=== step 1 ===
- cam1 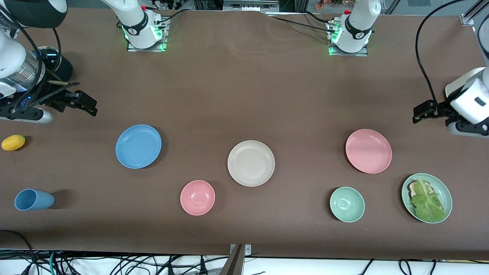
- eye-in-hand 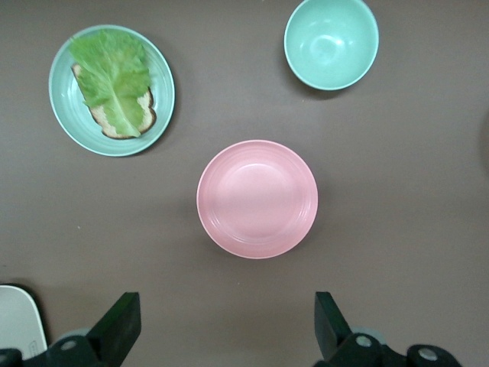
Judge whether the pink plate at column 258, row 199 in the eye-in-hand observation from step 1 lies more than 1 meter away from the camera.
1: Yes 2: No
2
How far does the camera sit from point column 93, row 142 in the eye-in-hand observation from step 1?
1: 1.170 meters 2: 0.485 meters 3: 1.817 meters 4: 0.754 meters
2
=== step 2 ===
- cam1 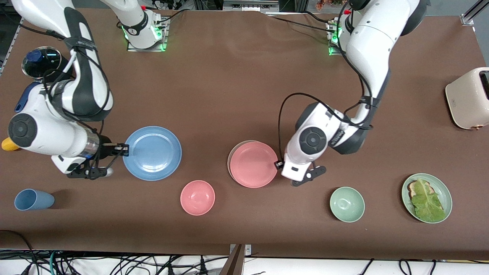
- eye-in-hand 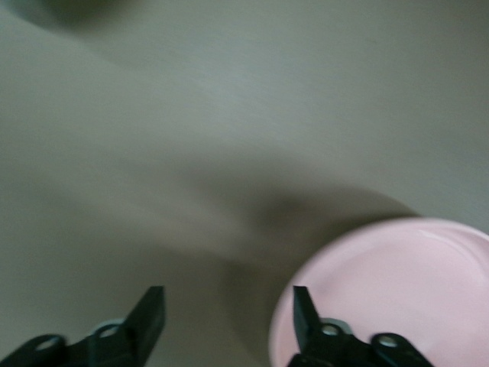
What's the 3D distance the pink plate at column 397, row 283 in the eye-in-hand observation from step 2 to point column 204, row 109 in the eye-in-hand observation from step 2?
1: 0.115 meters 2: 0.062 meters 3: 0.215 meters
3
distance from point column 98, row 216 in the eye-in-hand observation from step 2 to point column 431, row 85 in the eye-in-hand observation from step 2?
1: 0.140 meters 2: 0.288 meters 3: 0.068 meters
2
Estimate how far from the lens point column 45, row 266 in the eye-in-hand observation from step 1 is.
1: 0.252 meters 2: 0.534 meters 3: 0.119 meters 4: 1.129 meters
2
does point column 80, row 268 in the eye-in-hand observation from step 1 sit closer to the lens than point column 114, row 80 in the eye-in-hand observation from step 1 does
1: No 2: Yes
1
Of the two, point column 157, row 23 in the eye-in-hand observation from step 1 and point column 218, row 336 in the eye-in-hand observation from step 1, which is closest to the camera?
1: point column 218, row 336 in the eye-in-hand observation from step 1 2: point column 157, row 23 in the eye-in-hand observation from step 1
2
